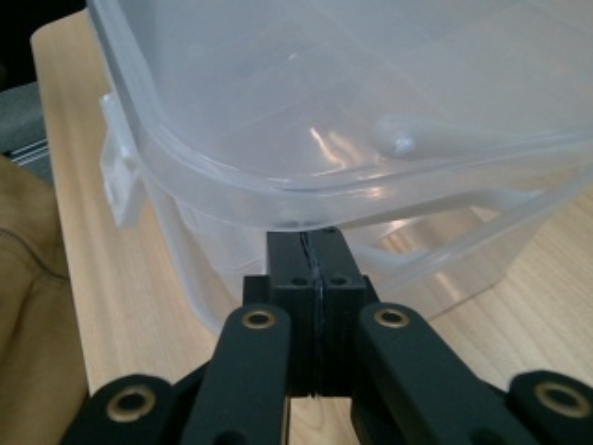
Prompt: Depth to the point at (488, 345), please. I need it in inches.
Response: It's about 9.2in away.

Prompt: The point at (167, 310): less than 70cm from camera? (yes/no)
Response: Yes.

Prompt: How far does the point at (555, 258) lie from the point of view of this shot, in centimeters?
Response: 26.0cm or so.

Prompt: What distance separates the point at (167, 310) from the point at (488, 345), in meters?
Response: They're about 0.198m apart.

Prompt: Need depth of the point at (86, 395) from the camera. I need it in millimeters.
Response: The depth is 259mm.

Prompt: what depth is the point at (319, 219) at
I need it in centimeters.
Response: About 11.3cm from the camera.

